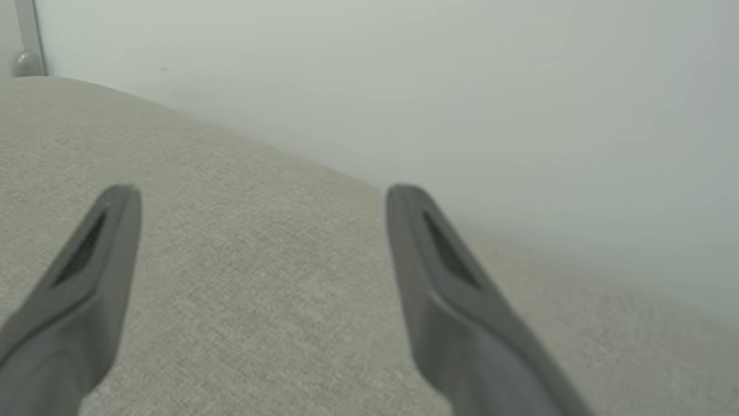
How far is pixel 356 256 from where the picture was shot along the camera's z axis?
395mm

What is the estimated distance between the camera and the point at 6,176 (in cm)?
41.2

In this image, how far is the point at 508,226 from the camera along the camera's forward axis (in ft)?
2.12

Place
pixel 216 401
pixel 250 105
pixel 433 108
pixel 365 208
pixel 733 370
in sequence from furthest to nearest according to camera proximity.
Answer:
pixel 250 105 → pixel 433 108 → pixel 365 208 → pixel 733 370 → pixel 216 401

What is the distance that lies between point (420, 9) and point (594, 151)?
0.20 meters

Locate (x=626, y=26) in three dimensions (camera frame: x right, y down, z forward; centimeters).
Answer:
(20.1, -14.6, 52.5)

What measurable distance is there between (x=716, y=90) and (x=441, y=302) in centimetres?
50.9

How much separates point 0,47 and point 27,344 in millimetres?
995

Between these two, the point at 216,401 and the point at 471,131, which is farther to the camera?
the point at 471,131

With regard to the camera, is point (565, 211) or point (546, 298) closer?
point (546, 298)

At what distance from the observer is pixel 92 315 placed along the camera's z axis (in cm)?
7.9

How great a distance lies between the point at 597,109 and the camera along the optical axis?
564mm

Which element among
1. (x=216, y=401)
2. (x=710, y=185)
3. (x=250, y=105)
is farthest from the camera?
(x=250, y=105)

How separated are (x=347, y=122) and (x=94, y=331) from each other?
62.3 cm

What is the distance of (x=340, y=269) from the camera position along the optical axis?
14.93 inches

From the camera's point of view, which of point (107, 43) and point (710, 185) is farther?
point (107, 43)

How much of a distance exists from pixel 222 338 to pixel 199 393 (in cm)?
3.6

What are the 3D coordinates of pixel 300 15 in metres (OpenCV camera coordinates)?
(-0.074, -0.209, 0.662)

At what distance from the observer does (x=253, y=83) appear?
29.04 inches

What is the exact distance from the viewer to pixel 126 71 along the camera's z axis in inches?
33.28

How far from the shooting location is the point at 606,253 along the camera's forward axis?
0.62 metres

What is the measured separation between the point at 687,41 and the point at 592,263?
0.701 ft

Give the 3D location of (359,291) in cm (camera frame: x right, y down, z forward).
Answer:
(-0.6, 4.7, 36.5)
